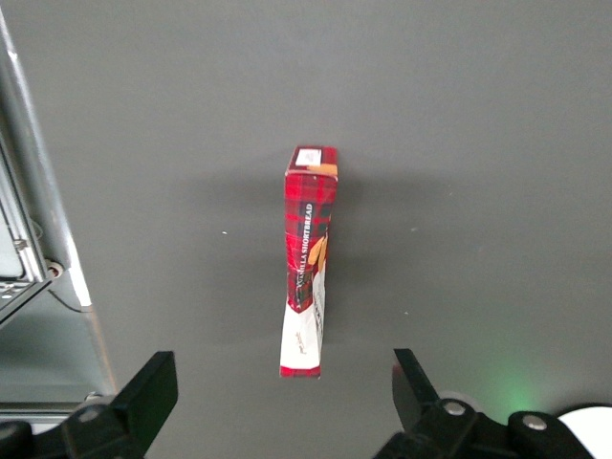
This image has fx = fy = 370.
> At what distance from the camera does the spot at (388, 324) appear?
47.7 cm
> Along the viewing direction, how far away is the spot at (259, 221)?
42.2 cm
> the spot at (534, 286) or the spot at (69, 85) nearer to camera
The spot at (69, 85)
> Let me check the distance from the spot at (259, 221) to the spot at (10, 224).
29.0 cm
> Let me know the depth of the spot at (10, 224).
42.8 cm
